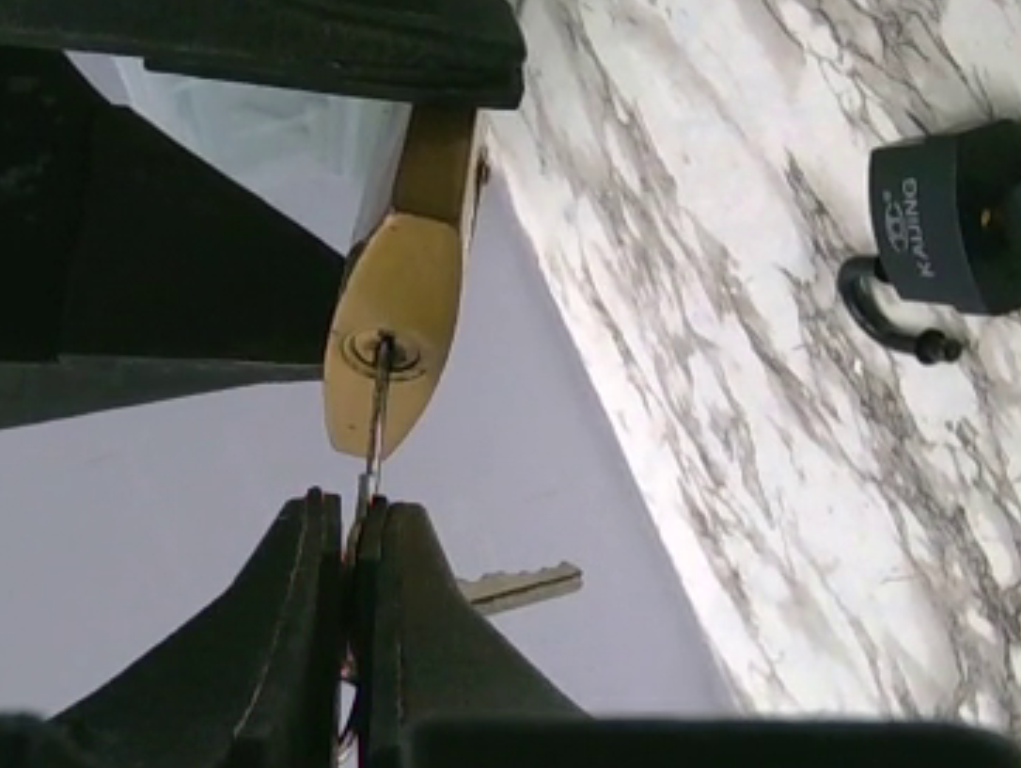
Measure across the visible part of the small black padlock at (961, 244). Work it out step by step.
Physical span ≈ 6.3 cm
Endpoints: (893, 145), (1008, 313)
Apparent span = sqrt((1008 - 893)^2 + (313 - 145)^2) = 204 px
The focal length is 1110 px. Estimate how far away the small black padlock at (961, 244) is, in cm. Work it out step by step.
Depth = focal length * physical span / apparent span = 1110 * 6.3 / 204 = 34.3 cm
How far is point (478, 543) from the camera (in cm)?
74.5
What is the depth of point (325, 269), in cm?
19.7
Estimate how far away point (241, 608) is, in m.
0.10
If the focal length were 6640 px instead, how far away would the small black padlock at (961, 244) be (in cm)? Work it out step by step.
Depth = focal length * physical span / apparent span = 6640 * 6.3 / 204 = 205.1 cm
